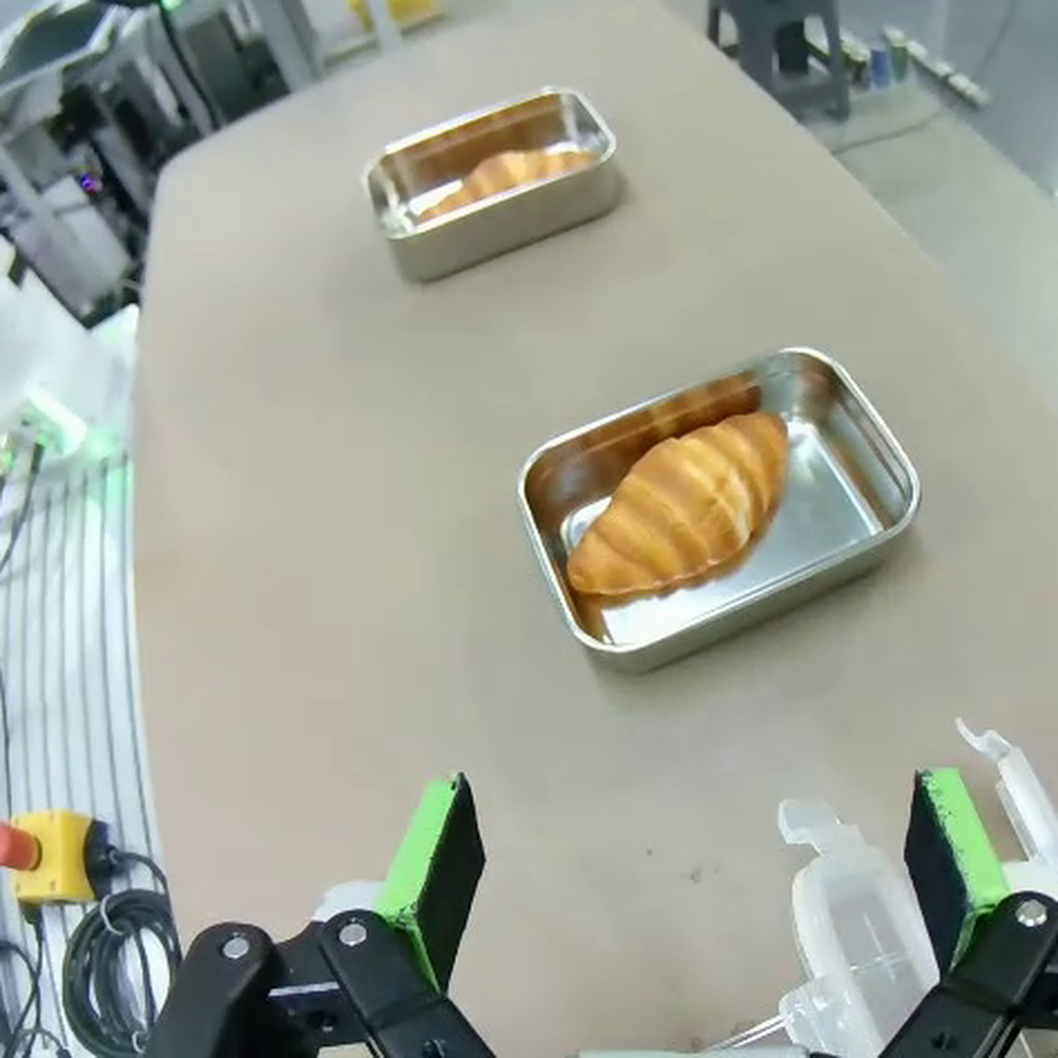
Does the bread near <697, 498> measure more than 89 millimeters in width? True or false? -> False.
In terms of the image's left and right, which way does the bread go to reach the lid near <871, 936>? -> Right.
Say right or left: which way should the tray near <851, 487> move to be centred horizontally in this photo? -> Left.
Assuming the lid stays put, should the bread be carried down or up in the picture to reach it? -> Down.
